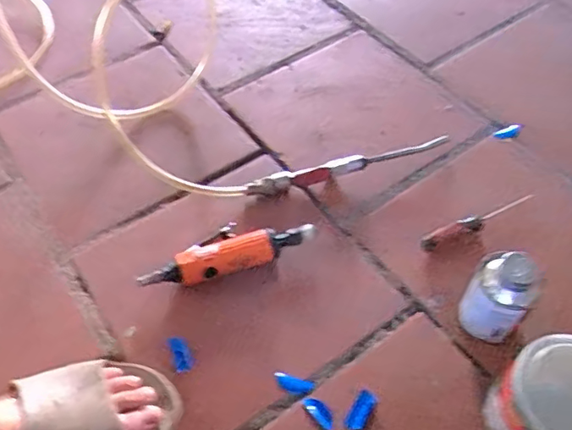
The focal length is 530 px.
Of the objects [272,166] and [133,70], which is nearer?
[272,166]

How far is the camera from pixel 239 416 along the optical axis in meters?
0.557

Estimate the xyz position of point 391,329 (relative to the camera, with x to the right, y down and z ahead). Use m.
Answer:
(0.119, 0.130, 0.602)

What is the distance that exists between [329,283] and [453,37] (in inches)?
24.50

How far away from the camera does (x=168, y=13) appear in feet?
3.281

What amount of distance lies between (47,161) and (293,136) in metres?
0.373

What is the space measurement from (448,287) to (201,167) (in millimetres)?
381

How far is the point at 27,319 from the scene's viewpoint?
24.76 inches

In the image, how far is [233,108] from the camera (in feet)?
2.791

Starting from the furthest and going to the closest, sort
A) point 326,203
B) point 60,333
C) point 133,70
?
point 133,70 > point 326,203 > point 60,333

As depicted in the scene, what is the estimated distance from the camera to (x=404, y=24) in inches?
40.10

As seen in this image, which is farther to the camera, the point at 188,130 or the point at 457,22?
the point at 457,22

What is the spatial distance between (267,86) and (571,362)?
0.593m

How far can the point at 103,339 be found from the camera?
61.1cm

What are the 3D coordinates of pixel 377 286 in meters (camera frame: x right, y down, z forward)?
(0.111, 0.086, 0.640)

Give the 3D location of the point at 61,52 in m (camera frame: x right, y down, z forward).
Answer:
(-0.421, -0.304, 0.996)

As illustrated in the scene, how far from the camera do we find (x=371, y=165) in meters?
0.733

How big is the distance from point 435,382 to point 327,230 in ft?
0.746

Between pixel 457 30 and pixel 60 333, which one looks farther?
pixel 457 30

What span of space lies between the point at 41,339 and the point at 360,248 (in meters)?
0.395

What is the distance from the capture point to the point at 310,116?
83.0 centimetres

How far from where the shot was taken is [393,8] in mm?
987

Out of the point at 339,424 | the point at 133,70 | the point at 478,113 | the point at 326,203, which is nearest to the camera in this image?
the point at 339,424
